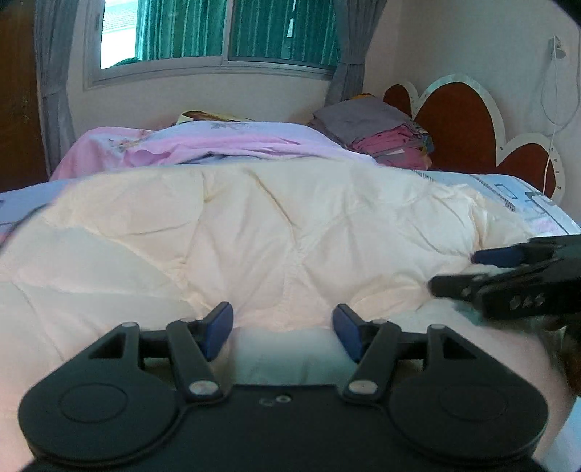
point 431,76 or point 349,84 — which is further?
point 349,84

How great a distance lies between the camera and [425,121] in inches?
55.07

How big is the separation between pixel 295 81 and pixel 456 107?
3.403 feet

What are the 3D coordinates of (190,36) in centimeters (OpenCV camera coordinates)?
(-59.0, -128.7, 121.9)

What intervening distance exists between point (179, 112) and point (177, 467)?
174.8cm

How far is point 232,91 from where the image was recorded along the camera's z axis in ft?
4.837

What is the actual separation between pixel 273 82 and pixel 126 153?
55.35 inches

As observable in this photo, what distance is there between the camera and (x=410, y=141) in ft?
4.080

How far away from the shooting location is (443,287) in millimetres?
175

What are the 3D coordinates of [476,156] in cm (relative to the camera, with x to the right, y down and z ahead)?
(101.4, -47.3, 112.1)

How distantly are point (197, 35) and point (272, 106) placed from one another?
70.6cm

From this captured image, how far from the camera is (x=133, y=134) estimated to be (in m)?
0.773

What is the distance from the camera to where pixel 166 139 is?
540 mm

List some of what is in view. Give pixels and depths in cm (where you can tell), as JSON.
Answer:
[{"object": "thick cream quilted comforter", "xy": [272, 225]}, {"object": "brown headboard", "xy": [461, 123], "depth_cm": 116.0}]

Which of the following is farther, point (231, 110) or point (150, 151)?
point (231, 110)

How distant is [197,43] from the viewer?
126.0 cm

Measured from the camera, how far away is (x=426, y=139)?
1286 millimetres

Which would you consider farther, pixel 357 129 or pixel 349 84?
pixel 349 84
